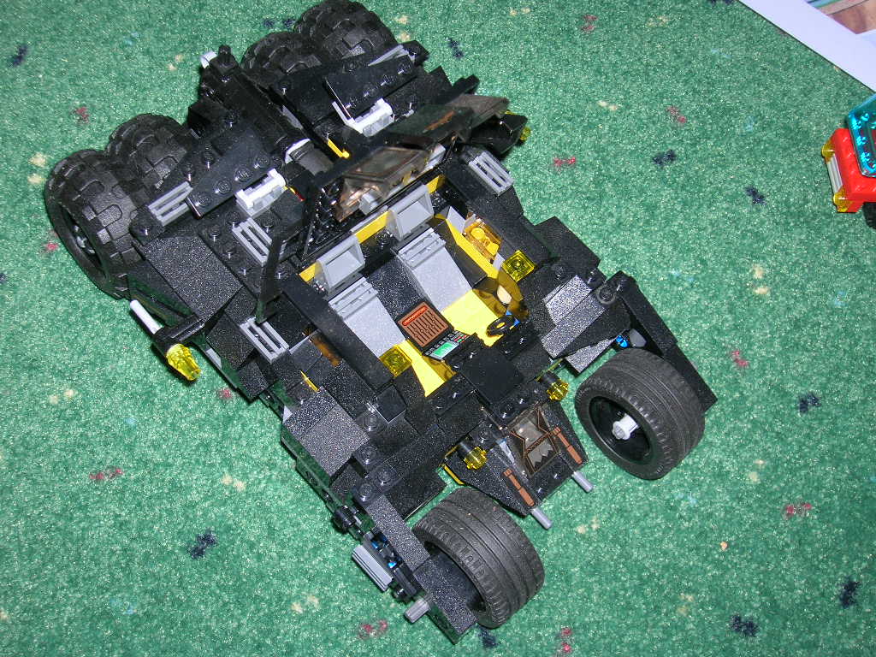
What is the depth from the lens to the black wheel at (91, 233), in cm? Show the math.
Opposite edges: (54, 165), (129, 293)
Actual size across the line of sight ≈ 5.4 cm
Size in the image = √((129 − 54)² + (293 − 165)²) = 148 px
Focal length ≈ 1160 px
Distance = focal length × actual size ÷ size in the image = 1160 × 5.4 ÷ 148 = 42.3 cm
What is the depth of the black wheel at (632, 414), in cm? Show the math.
Opposite edges: (597, 368), (686, 456)
Actual size across the line of sight ≈ 4.6 cm
Size in the image = √((686 − 597)² + (456 − 368)²) = 125 px
Distance = focal length × actual size ÷ size in the image = 1160 × 4.6 ÷ 125 = 42.7 cm
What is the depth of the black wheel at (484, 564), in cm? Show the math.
Opposite edges: (443, 498), (521, 608)
Actual size across the line of sight ≈ 4.5 cm
Size in the image = √((521 − 443)² + (608 − 498)²) = 135 px
Distance = focal length × actual size ÷ size in the image = 1160 × 4.5 ÷ 135 = 38.7 cm
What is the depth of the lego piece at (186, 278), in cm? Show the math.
Opposite edges: (158, 240), (220, 308)
Actual size across the line of sight ≈ 3.1 cm
Size in the image = √((220 − 158)² + (308 − 240)²) = 92 px
Distance = focal length × actual size ÷ size in the image = 1160 × 3.1 ÷ 92 = 39.1 cm
